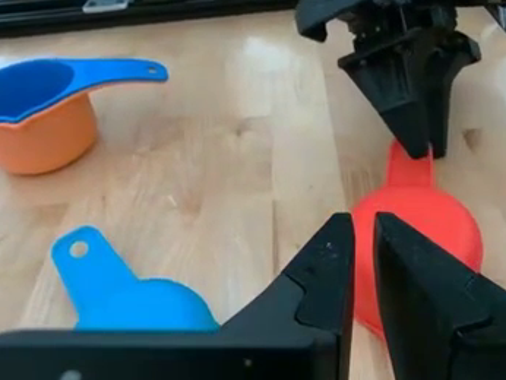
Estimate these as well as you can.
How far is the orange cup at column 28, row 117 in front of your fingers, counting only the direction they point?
It's 201 millimeters.

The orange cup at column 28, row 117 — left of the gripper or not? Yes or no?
yes

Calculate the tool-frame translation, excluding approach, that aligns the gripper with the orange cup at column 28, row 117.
Move the gripper 199 millimeters to the left and 24 millimeters down.

